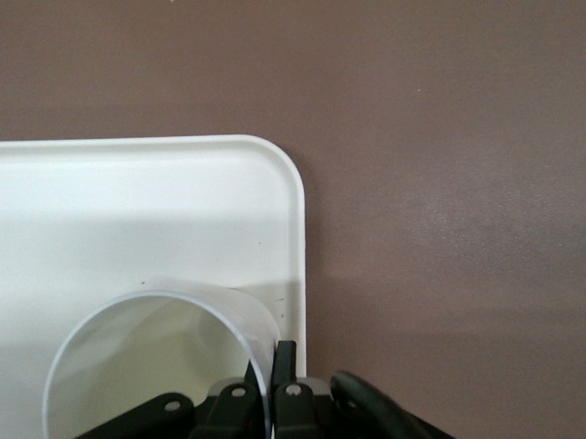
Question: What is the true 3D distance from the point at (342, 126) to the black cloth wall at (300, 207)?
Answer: no black cloth wall in this image

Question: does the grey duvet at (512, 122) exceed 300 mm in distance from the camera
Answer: not in view

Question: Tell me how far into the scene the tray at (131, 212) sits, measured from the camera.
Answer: ~203 mm

